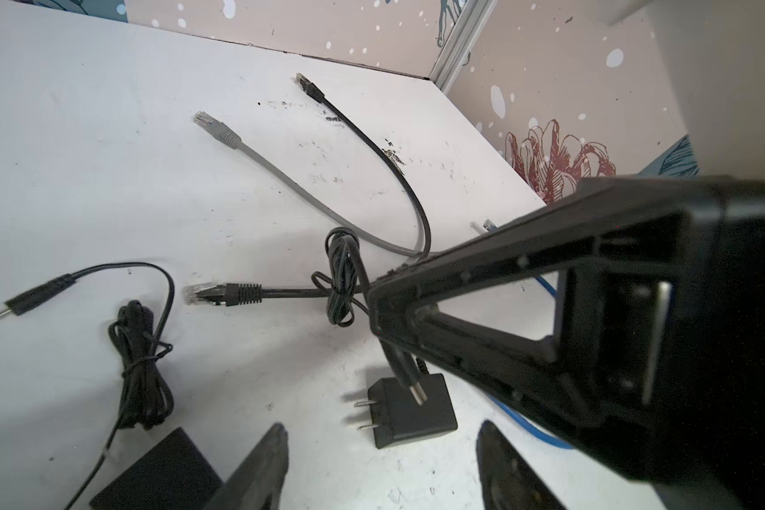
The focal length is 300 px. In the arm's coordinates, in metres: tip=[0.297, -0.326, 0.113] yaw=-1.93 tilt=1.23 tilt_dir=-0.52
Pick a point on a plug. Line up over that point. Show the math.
Plug: at (412, 379)
Spot straight below the gripper: (300, 484)
Error right in the picture ≈ 0.012 m
Error up in the picture ≈ 0.017 m
Picture right, in the arm's axes = (cos(yaw), sin(yaw)) = (cos(-1.93), sin(-1.93)) = (-0.352, -0.936)
Picture up, in the arm's axes = (-sin(yaw), cos(yaw)) = (0.936, -0.352)
Move = error right * picture right + error up * picture up = 0.012 * (-0.352, -0.936) + 0.017 * (0.936, -0.352) = (0.012, -0.017) m
Target = tip + move = (0.297, -0.326) + (0.012, -0.017) = (0.309, -0.343) m
Length of the move = sqrt(0.012^2 + (-0.017)^2) = 0.021 m
Lined up to begin with (within 0.02 m)? 0.021 >= 0.02, so no
